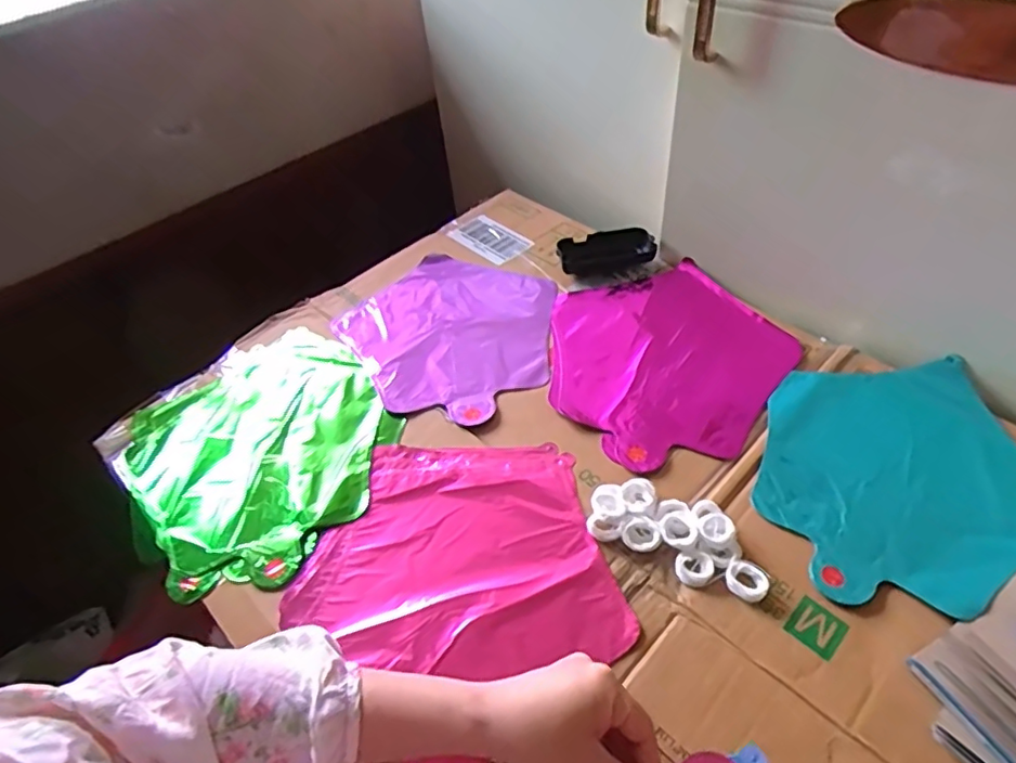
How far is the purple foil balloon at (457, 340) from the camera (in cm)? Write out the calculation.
Edge pixels: (332, 332), (549, 332)
Real span: about 22.9 cm
Span in pixels = 549 - 332 = 217 px
Focal length: about 630 px
Depth = focal length * real span / span in pixels = 630 * 22.9 / 217 = 66.5 cm
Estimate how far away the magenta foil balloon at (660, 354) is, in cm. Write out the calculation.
Edge pixels: (551, 357), (801, 357)
Real span: about 24.7 cm
Span in pixels = 801 - 551 = 250 px
Depth = focal length * real span / span in pixels = 630 * 24.7 / 250 = 62.2 cm
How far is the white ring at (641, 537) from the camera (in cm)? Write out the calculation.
Edge pixels: (620, 534), (661, 534)
Real span: about 3.1 cm
Span in pixels = 661 - 620 = 41 px
Depth = focal length * real span / span in pixels = 630 * 3.1 / 41 = 47.6 cm
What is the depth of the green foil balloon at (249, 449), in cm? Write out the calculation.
Edge pixels: (151, 536), (377, 393)
Real span: about 24.3 cm
Span in pixels = sqrt((377 - 151)^2 + (536 - 393)^2) = 267 px
Depth = focal length * real span / span in pixels = 630 * 24.3 / 267 = 57.3 cm
